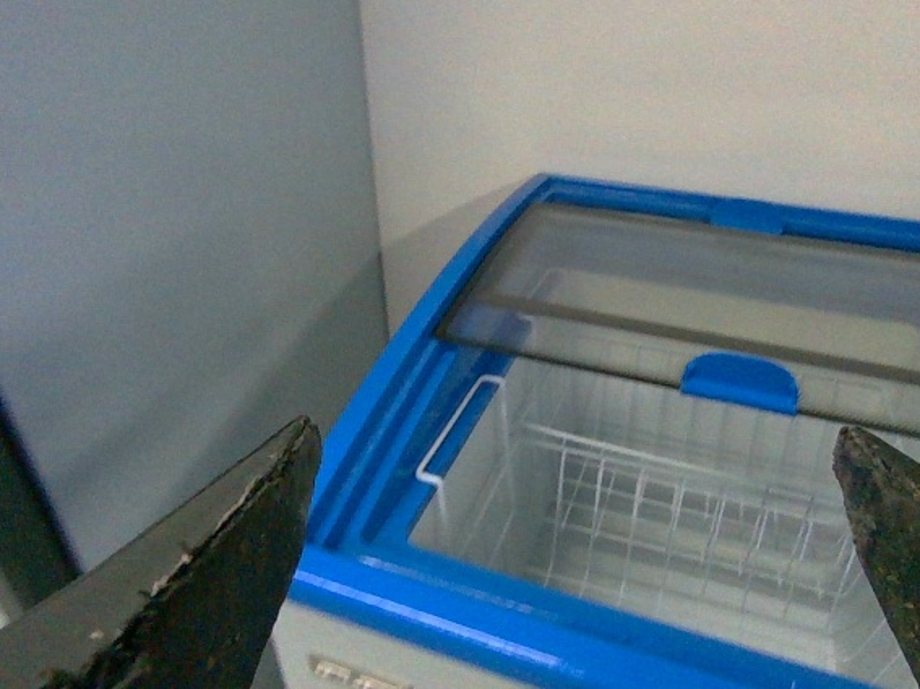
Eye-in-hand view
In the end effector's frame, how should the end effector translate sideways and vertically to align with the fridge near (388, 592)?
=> 0.082 m left and 0.251 m down
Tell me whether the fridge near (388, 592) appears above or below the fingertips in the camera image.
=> below
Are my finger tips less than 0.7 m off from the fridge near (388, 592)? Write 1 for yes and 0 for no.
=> 1
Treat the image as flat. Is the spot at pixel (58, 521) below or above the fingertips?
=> below
